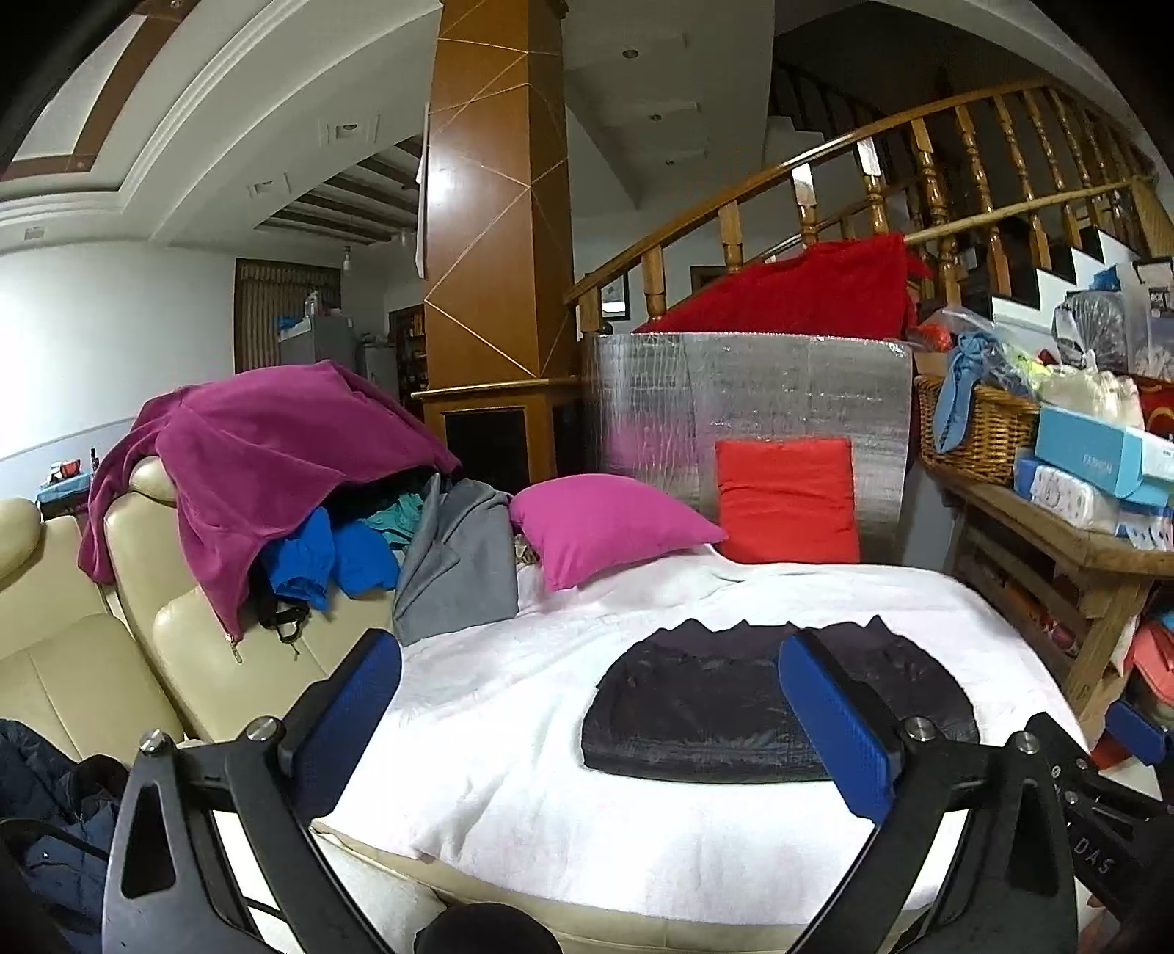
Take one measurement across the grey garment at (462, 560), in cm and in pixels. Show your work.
Actual size ≈ 23.4 cm
Edges: (403, 560), (514, 560)
Size in pixels = 514 - 403 = 111 px
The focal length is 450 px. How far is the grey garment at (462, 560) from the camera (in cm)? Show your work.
Distance = focal length · actual size / size in pixels = 450 · 23.4 / 111 = 94.9 cm
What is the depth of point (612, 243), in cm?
407.4
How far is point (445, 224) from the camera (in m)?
1.114
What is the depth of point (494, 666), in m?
0.702
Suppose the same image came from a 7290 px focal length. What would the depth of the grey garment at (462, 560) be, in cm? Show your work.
Distance = focal length · actual size / size in pixels = 7290 · 23.4 / 111 = 1536.8 cm
